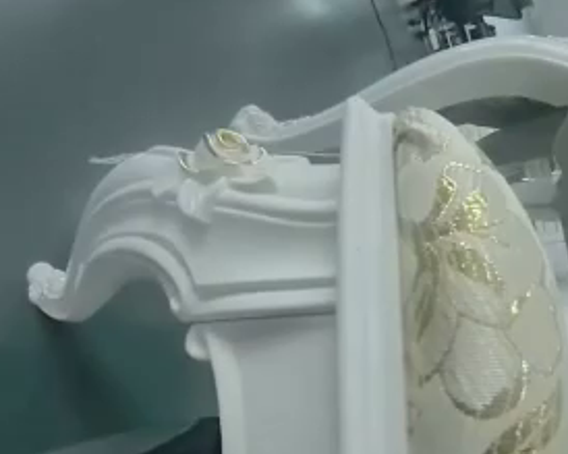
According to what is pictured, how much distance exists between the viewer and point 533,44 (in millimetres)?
281

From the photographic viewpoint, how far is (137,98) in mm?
466

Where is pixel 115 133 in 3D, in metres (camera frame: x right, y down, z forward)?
(-0.230, -0.126, 0.431)

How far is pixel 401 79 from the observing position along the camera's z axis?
15.58 inches

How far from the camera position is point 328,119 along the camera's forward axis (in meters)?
0.488

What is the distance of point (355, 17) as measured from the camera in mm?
1263

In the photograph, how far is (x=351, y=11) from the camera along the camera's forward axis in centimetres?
123.9

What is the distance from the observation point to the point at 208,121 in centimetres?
56.8

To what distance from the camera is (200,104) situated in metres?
0.559

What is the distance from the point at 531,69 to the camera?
282 millimetres
